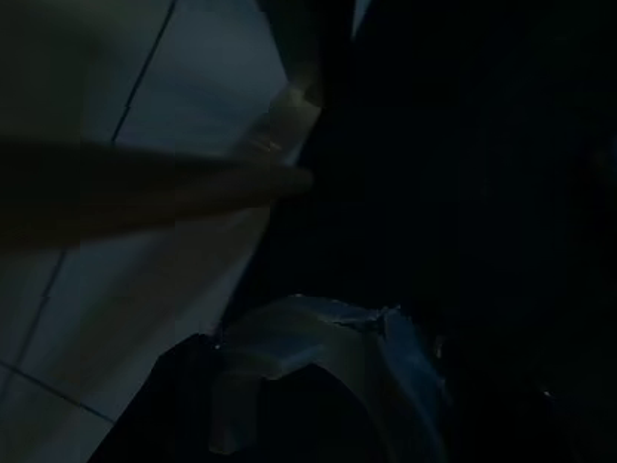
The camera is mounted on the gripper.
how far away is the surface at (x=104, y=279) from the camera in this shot Close to 73.8 cm.
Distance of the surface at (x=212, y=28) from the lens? I'd say 71.3 cm.
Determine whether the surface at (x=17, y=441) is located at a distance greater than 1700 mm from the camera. Nope.
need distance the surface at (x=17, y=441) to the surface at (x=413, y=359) Somewhere around 83.4 cm.
